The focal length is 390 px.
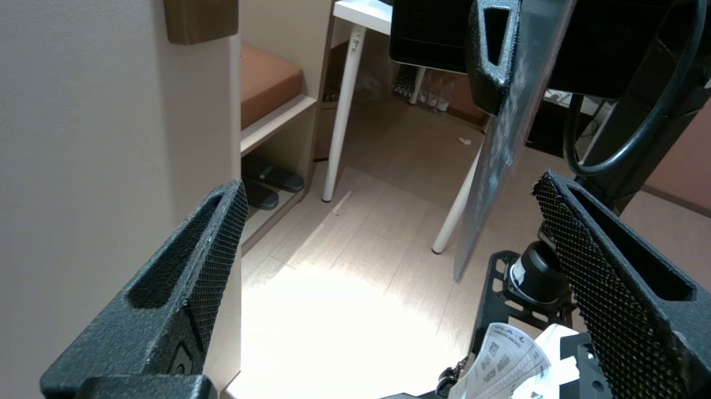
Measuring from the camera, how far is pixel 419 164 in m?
1.817

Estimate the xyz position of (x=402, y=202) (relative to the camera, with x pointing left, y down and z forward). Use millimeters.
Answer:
(-193, 13, 1594)

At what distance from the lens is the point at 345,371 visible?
1.043 metres

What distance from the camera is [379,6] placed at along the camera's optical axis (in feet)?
3.544

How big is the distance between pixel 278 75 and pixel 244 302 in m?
0.658

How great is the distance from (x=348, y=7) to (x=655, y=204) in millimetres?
2013

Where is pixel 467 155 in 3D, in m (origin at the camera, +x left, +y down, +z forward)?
(-0.563, -0.219, 1.962)

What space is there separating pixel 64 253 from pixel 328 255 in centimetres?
97.1

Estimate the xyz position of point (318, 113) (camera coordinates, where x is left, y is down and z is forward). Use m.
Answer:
(0.123, -0.282, 1.289)

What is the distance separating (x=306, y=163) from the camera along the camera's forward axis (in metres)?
1.400

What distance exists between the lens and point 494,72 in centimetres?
12.3

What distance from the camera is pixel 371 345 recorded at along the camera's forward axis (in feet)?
3.655

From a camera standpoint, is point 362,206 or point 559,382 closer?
point 559,382

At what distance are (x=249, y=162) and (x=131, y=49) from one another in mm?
1117

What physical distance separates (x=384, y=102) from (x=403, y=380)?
1.511m

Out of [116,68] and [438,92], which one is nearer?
[116,68]

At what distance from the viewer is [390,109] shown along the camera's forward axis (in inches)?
83.75

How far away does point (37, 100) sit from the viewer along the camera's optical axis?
0.292 metres

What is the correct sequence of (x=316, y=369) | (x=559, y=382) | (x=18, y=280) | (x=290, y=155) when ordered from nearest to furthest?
(x=559, y=382) < (x=18, y=280) < (x=316, y=369) < (x=290, y=155)

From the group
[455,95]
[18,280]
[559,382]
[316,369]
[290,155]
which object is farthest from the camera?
[455,95]

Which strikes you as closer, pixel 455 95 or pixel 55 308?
pixel 55 308

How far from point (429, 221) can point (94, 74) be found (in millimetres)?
1339

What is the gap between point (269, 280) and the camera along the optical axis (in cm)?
120.2
